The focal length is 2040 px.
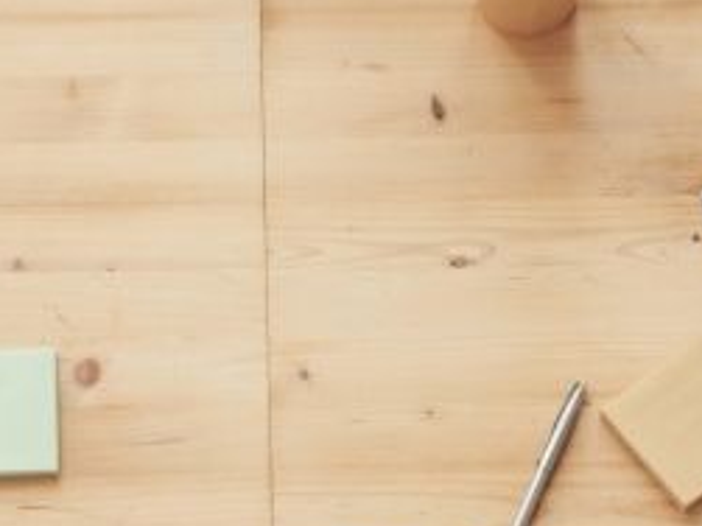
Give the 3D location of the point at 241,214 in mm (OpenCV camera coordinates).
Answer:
(-67, -30, 1251)

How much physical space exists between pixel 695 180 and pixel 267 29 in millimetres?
286

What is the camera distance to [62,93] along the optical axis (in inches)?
50.5

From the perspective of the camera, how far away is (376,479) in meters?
1.18

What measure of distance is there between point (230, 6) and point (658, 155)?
0.94ft

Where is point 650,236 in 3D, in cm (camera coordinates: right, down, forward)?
(18, -2, 125)

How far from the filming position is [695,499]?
1.17 meters

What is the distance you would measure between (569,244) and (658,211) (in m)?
0.06

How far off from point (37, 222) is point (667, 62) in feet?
1.34

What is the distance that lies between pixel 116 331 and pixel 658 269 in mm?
329

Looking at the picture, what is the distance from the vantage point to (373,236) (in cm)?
125

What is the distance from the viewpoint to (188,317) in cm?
122

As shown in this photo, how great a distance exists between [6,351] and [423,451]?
255 mm

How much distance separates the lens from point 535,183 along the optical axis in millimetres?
1262

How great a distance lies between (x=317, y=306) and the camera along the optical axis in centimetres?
123

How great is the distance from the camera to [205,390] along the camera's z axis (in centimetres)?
120

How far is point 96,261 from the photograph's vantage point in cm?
124

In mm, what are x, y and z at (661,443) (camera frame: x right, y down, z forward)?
(179, 104, 1182)
